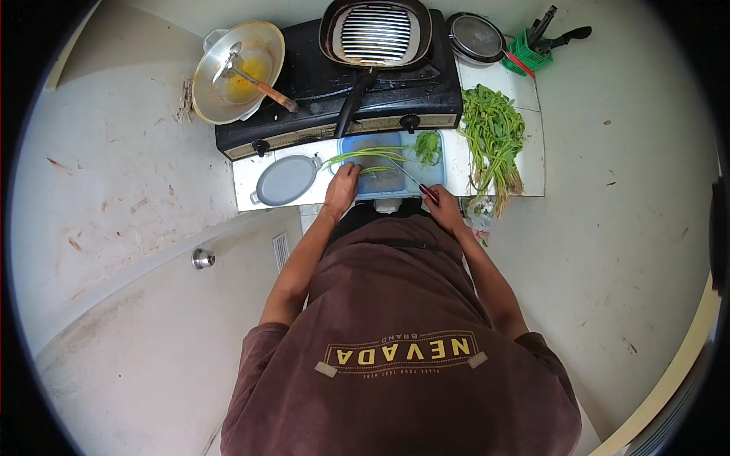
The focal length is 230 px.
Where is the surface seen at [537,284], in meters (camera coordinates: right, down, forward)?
(0.675, 0.193, 0.753)

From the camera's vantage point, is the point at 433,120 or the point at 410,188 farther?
the point at 410,188

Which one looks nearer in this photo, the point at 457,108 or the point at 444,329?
the point at 444,329

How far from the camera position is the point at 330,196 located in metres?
0.570

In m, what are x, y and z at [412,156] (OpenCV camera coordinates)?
(0.123, -0.235, 0.651)

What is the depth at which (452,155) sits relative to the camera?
2.122ft

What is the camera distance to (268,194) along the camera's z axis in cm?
69.0

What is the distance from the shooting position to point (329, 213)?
1.793ft

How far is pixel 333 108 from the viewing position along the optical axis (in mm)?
512

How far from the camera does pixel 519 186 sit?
0.619 m

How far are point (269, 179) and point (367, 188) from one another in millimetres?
311

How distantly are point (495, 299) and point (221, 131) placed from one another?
838 millimetres

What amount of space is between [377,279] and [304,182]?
17.93 inches

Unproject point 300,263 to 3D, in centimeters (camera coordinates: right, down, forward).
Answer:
(-13.9, 5.4, 44.9)

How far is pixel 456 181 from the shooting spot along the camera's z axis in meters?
0.664

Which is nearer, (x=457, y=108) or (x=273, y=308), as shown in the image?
(x=273, y=308)

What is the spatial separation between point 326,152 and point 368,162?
0.457 ft

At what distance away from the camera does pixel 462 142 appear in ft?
2.081

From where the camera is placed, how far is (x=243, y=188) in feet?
2.326

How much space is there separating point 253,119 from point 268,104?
0.060 metres

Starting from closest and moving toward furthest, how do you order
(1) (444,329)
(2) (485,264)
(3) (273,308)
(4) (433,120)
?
(1) (444,329) → (3) (273,308) → (2) (485,264) → (4) (433,120)

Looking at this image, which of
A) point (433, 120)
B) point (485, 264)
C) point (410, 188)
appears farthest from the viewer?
point (410, 188)

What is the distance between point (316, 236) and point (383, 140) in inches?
13.16
